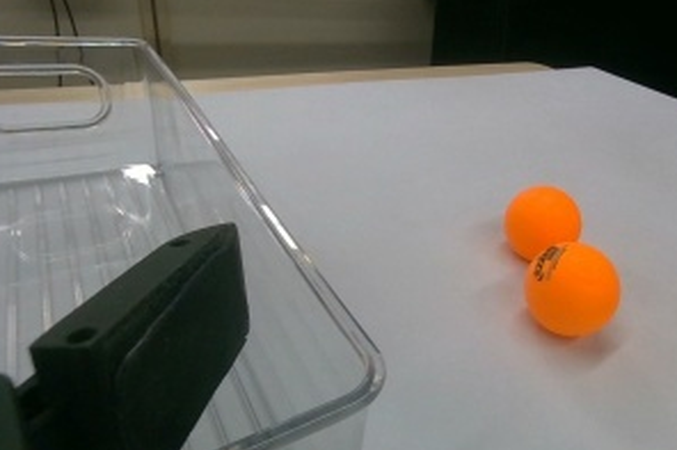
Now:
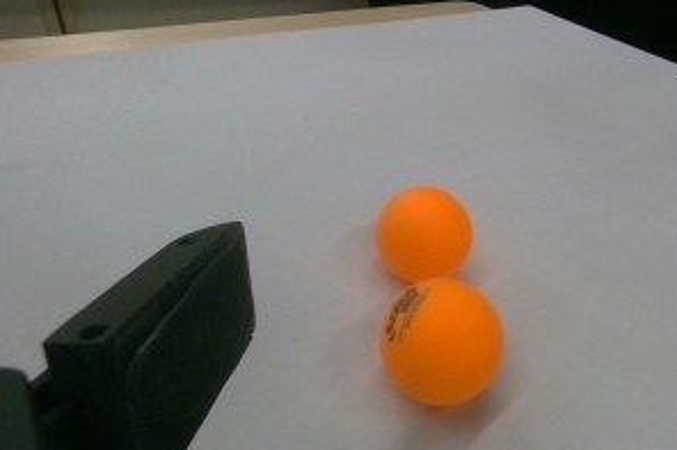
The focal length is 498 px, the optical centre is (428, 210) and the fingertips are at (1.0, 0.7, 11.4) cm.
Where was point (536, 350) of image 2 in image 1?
[636, 315]
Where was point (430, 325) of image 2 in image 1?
[570, 267]
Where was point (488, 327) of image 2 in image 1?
[610, 278]
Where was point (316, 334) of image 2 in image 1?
[466, 289]
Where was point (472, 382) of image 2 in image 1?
[598, 318]
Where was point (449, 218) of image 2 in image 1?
[566, 208]
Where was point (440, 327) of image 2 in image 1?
[577, 270]
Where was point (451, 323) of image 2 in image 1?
[585, 268]
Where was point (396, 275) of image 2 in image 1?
[520, 254]
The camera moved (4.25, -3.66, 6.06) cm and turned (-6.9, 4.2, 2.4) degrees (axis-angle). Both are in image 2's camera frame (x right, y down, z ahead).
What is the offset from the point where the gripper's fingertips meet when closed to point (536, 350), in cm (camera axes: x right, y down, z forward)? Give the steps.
Match in image 1: (636, 315)
Lens distortion: small
Without the rotation = (636, 315) rotated by (6.9, -4.2, -2.4) degrees = (594, 244)
Disparity in y = 244 - 350 = -106 px
Pixels from centre = 244 - 210 = 34 px
Depth = (focal length * move down - pixels from centre * move ahead) / disparity = (498 * (-3.66) - 34 * 6.06) / (-106) = (-1822.68 - 206.04) / (-106) = -2028.72 / (-106) = 19.1 cm
Right of the camera = (x - centre x) * depth / focal length = (536 - 428) * 19.1 / 498 = 4.1 cm
Down from the camera = (y - centre y) * depth / focal length = (350 - 210) * 19.1 / 498 = 5.4 cm
From the fingertips = (right, down, depth) - fingertips = (4.1, 5.4, 19.1) - (1.0, 0.7, 11.4) = (3.1, 4.7, 7.7) cm
Would the fingertips close on that exact spot? no
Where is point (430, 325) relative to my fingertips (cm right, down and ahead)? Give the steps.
Match in image 1: (570, 267)
Lens distortion: small
Without the rotation = (570, 267) rotated by (6.9, -4.2, -2.4) degrees = (532, 201)
Disparity in y = 201 - 325 = -124 px
Pixels from centre = 201 - 210 = -9 px
Depth = (focal length * move down - pixels from centre * move ahead) / disparity = (498 * (-3.66) - (-9) * 6.06) / (-124) = (-1822.68 - (-54.54)) / (-124) = -1768.14 / (-124) = 14.3 cm
Right of the camera = (x - centre x) * depth / focal length = (430 - 428) * 14.3 / 498 = 0.1 cm
Down from the camera = (y - centre y) * depth / focal length = (325 - 210) * 14.3 / 498 = 3.3 cm
From the fingertips = (right, down, depth) - fingertips = (0.1, 3.3, 14.3) - (1.0, 0.7, 11.4) = (-0.9, 2.6, 2.9) cm
Would the fingertips close on that exact spot? no
